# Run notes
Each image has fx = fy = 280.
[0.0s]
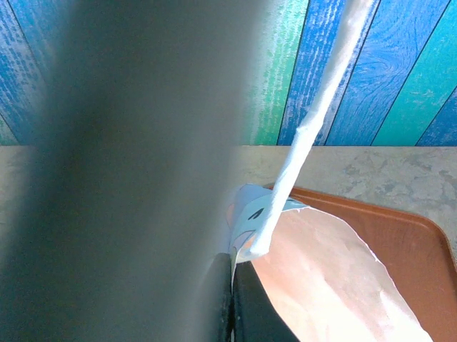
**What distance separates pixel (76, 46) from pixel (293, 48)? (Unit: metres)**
The Euclidean distance from pixel (76, 46) to pixel (293, 48) measures 0.308 m.

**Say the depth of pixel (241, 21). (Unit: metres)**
The camera sees pixel (241, 21) at a depth of 0.376 m.

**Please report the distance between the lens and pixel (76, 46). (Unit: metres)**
Measured from the camera, pixel (76, 46) is 0.385 m away.

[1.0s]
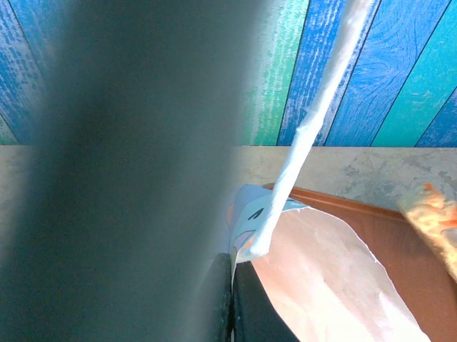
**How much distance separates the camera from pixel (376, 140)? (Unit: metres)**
The z-distance from the camera to pixel (376, 140) is 0.543 m.

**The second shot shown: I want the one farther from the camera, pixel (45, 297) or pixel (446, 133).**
Comparing pixel (45, 297) with pixel (446, 133), the object at greater depth is pixel (446, 133).

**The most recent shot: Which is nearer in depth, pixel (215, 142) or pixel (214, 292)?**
Out of pixel (215, 142) and pixel (214, 292), closest to the camera is pixel (214, 292).

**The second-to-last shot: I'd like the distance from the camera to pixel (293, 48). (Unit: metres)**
The estimated depth of pixel (293, 48) from the camera is 0.407 m.

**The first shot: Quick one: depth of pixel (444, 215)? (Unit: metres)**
From where the picture was taken, pixel (444, 215) is about 0.431 m away.

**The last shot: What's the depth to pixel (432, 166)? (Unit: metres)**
Looking through the camera, pixel (432, 166) is about 0.506 m away.

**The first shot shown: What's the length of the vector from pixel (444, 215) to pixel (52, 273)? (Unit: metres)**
The direct distance between pixel (444, 215) and pixel (52, 273) works out to 0.561 m.

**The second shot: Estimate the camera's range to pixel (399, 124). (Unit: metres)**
The depth of pixel (399, 124) is 0.517 m.

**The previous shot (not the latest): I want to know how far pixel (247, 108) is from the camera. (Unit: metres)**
The distance from the camera to pixel (247, 108) is 0.478 m.

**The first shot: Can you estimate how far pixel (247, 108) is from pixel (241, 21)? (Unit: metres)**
distance from pixel (241, 21) to pixel (247, 108) is roughly 0.140 m

